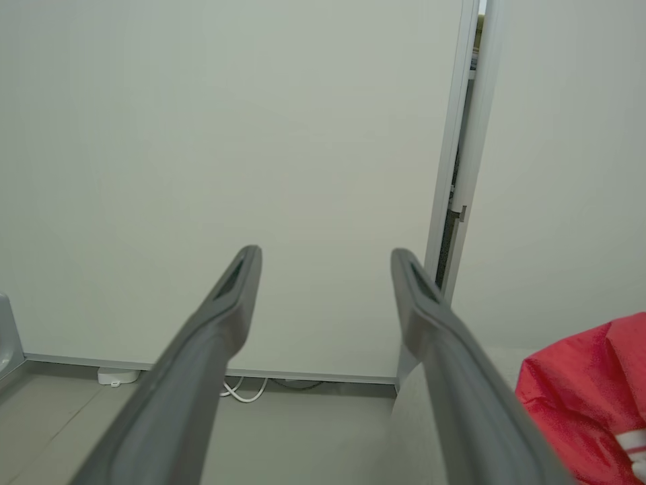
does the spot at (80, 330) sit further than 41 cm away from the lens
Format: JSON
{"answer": true}

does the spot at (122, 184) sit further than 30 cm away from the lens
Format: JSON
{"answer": true}

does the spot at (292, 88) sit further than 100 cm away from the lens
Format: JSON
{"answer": false}

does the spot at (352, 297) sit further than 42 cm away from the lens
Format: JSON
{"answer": true}

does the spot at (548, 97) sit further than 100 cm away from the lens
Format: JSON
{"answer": false}

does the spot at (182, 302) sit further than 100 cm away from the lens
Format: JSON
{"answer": false}

